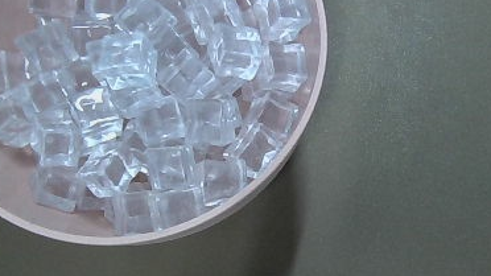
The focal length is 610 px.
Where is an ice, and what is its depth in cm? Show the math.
Pixel: (234, 45)
Endpoints: (207, 48), (260, 55)
Span in the image = sqrt((260 - 207)**2 + (55 - 48)**2) = 53 px
Physical span ~ 3.0 cm
Depth = focal length * physical span / span in the image = 610 * 3.0 / 53 = 34.5 cm
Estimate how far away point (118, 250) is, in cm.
37.2
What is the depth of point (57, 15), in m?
0.348
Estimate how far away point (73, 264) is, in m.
0.372
